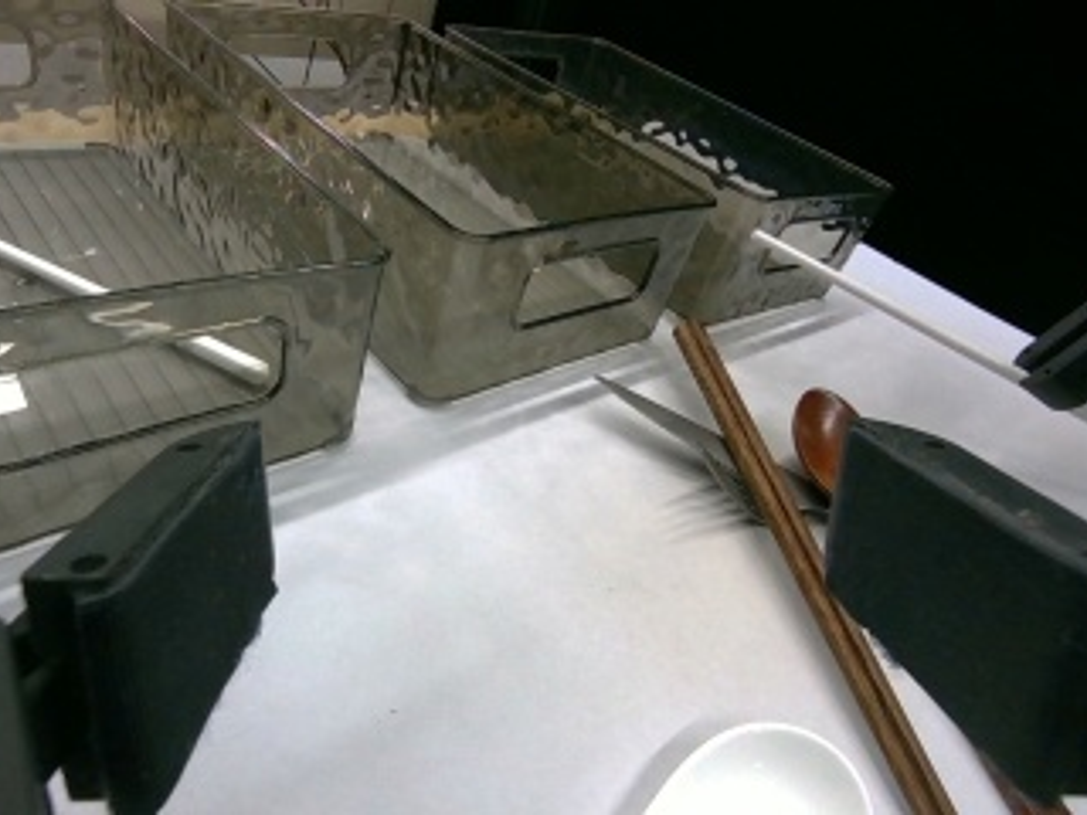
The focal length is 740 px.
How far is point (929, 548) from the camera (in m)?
0.080
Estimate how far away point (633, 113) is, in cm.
56.9
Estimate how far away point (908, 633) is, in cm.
8.4
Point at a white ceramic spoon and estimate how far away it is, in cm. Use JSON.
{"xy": [765, 769], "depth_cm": 19.3}
